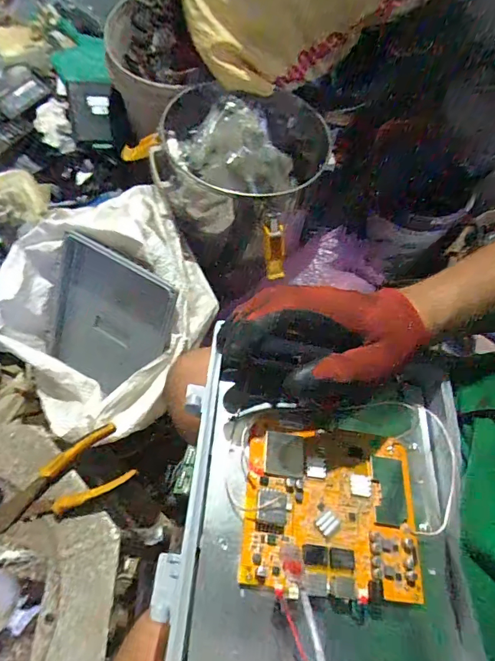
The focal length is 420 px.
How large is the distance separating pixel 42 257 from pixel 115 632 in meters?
0.635

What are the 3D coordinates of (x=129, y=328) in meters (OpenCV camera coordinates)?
(-0.195, -0.003, 0.687)

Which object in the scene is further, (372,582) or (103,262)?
(103,262)

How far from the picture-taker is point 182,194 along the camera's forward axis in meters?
0.742

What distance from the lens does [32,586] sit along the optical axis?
705mm

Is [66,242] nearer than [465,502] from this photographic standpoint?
No

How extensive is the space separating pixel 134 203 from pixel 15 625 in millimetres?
722

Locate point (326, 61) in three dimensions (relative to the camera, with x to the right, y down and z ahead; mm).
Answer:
(148, -506, 816)

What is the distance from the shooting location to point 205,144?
2.419 ft

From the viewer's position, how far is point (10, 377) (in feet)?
2.855

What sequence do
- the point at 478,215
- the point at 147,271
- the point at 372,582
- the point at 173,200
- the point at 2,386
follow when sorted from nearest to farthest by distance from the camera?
the point at 372,582
the point at 147,271
the point at 173,200
the point at 2,386
the point at 478,215

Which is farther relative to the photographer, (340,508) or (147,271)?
(147,271)

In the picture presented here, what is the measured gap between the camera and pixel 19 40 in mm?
997

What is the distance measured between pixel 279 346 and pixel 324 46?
670mm

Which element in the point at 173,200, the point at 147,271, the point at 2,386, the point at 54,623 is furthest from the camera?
the point at 2,386

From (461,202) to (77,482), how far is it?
35.99 inches

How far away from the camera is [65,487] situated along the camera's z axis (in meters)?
0.474

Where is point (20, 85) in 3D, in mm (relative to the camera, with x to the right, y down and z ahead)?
(-539, -579, 991)

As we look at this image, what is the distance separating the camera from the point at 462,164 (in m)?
0.855

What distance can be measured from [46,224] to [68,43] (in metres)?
0.737

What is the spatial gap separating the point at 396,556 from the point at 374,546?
18 millimetres

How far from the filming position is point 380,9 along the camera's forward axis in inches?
29.18

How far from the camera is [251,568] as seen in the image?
285mm
